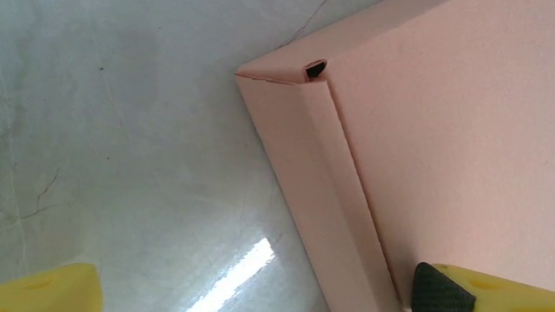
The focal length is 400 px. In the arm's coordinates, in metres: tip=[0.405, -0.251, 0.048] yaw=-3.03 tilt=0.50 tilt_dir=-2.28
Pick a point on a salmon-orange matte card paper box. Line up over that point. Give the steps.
Salmon-orange matte card paper box: pixel (418, 123)
Where the gripper would land: (224, 242)
Offset right in the image ≈ 0.033 m
Offset up in the image ≈ 0.039 m
Image right, in the arm's axes = (cos(yaw), sin(yaw)) = (cos(-3.03), sin(-3.03)) = (-0.994, -0.111)
Image up, in the arm's axes = (-sin(yaw), cos(yaw)) = (0.111, -0.994)
Move = offset right * image right + offset up * image up = 0.033 * (-0.994, -0.111) + 0.039 * (0.111, -0.994) = (-0.028, -0.042) m
New position = tip + move = (0.405, -0.251) + (-0.028, -0.042) = (0.377, -0.293) m
Distance to move = sqrt((-0.028)^2 + (-0.042)^2) = 0.050 m
Lined up before the move (within 0.02 m)? 0.050 >= 0.02, so no
